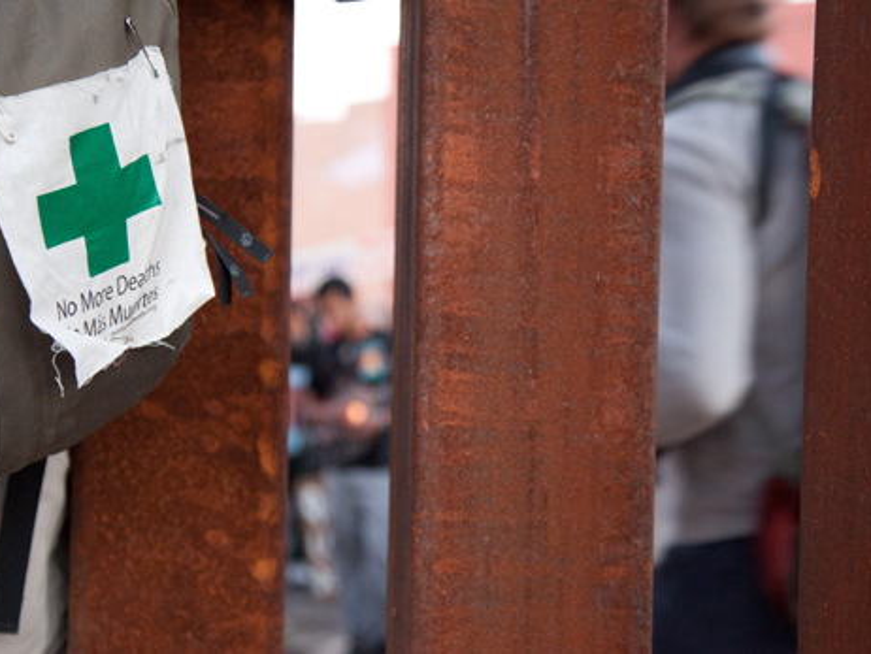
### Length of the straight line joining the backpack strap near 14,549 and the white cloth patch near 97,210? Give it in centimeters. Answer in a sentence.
In the real scene, the backpack strap near 14,549 and the white cloth patch near 97,210 are separated by 23.4 cm, point to point.

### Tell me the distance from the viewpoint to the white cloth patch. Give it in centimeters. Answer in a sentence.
The depth of the white cloth patch is 74.9 cm.

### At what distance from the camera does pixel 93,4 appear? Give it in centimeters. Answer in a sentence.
The distance between the camera and pixel 93,4 comes out to 75.8 cm.

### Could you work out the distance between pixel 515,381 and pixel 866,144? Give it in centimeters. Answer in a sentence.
Pixel 515,381 and pixel 866,144 sit about 24.3 cm from each other.

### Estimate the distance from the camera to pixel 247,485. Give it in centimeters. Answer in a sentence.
The distance from the camera to pixel 247,485 is 88.9 cm.

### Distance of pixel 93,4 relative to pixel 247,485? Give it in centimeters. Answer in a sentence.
Measured in 3D, the distance from pixel 247,485 to pixel 93,4 is 32.2 cm.

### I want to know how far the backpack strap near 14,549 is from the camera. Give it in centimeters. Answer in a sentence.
The backpack strap near 14,549 sits 83.6 cm from the camera.

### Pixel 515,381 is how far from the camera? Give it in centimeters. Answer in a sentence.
The camera is separated from pixel 515,381 by 78.3 cm.

